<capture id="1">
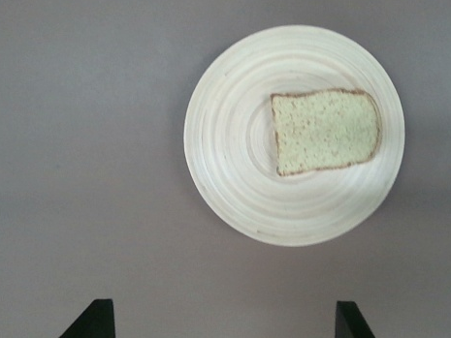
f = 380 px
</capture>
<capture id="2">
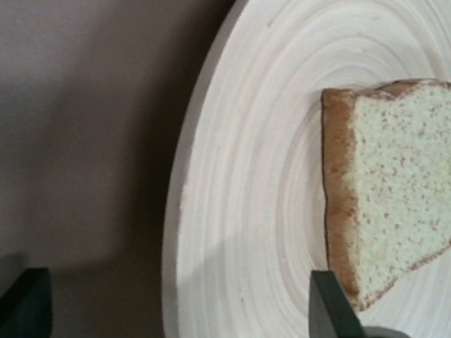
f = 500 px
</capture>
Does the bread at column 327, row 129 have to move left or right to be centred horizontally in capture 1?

left

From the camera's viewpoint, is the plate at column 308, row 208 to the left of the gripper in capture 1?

No

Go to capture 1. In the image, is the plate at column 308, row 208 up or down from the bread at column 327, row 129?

down

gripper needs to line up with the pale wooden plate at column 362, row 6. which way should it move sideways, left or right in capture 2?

right

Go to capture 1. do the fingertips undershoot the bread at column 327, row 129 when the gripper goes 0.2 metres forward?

Yes

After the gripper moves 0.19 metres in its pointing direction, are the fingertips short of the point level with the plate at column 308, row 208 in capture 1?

Yes

